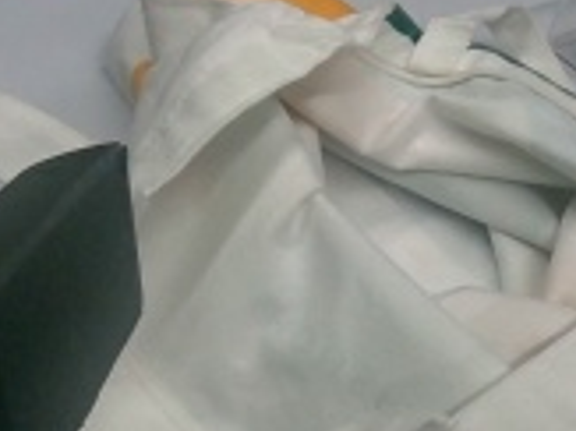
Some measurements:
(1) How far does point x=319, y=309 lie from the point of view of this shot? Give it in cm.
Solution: ~24.2 centimeters
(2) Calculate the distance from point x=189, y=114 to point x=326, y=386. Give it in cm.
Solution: ~10.0 centimeters
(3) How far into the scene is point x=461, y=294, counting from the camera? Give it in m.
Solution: ~0.254 meters
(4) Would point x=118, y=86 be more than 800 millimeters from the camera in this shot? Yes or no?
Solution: No
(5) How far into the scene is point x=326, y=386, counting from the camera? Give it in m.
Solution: ~0.233 meters
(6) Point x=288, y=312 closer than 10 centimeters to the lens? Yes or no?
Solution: No
